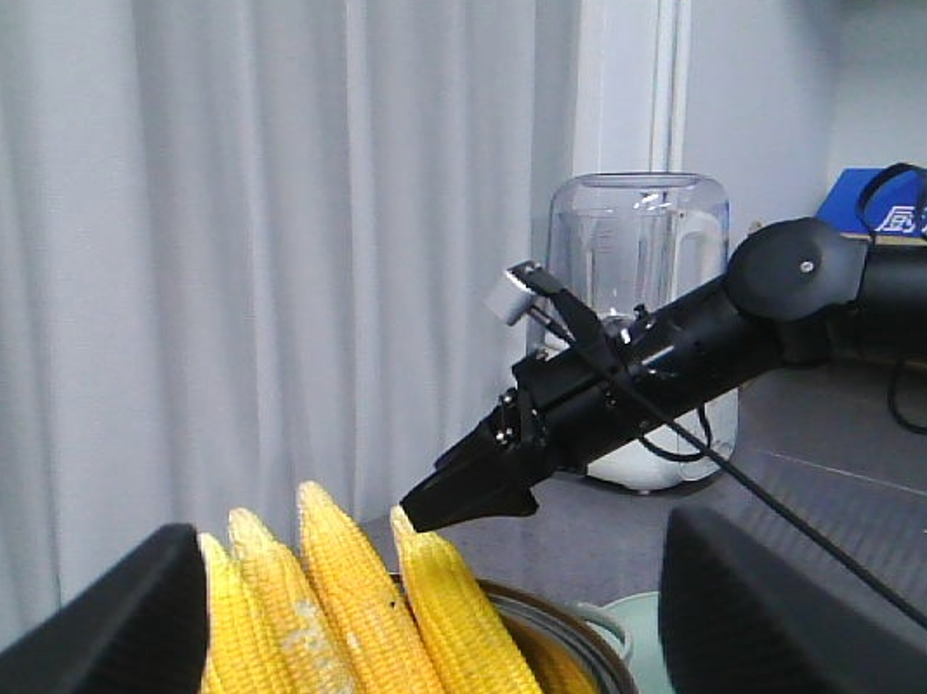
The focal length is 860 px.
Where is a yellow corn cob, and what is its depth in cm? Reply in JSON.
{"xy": [360, 597], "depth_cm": 49.9}
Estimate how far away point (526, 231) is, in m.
1.02
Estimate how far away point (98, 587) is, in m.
0.10
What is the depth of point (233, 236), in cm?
78.2
